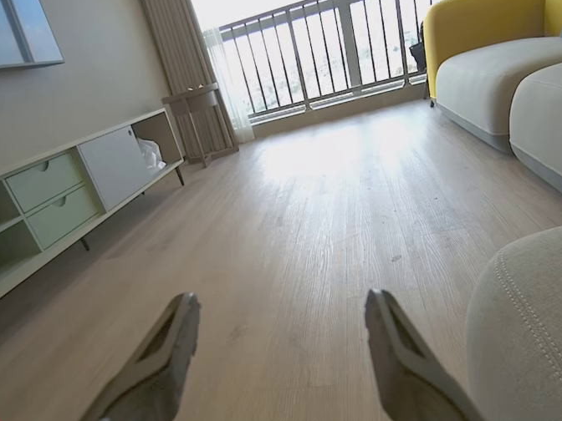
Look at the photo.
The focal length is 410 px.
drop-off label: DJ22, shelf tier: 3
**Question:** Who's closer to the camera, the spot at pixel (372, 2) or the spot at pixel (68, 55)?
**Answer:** The spot at pixel (68, 55) is in front.

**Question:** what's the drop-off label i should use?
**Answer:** it's DJ22

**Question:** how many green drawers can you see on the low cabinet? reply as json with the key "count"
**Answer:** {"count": 2}

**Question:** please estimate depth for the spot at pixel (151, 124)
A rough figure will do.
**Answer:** 237 cm or so.

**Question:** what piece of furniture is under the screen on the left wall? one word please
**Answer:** cabinet

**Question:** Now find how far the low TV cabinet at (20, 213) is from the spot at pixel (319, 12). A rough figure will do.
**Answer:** Approximately 266 cm.

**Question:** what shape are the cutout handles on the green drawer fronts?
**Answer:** they're roughly half-circles.

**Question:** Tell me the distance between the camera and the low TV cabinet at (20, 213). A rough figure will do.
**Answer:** About 137 cm.

